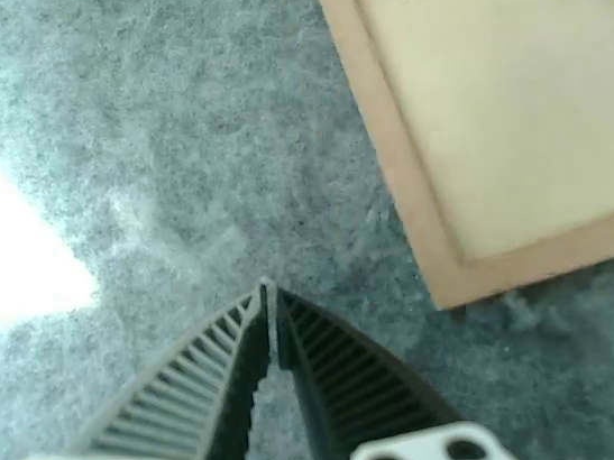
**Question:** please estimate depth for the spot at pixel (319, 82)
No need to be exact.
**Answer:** Approx. 17 cm

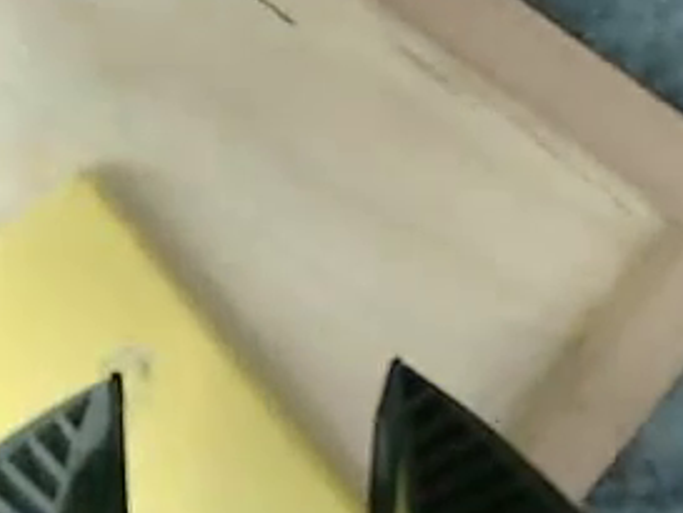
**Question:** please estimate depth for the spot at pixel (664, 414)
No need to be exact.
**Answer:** Approx. 15 cm

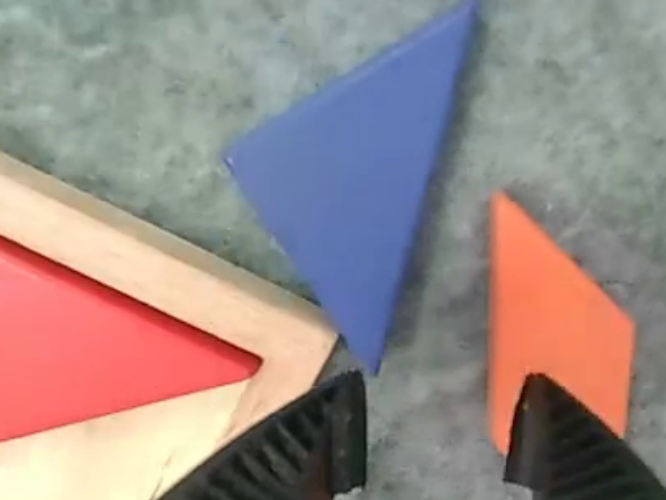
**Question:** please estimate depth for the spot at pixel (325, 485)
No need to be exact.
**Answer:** Approx. 11 cm

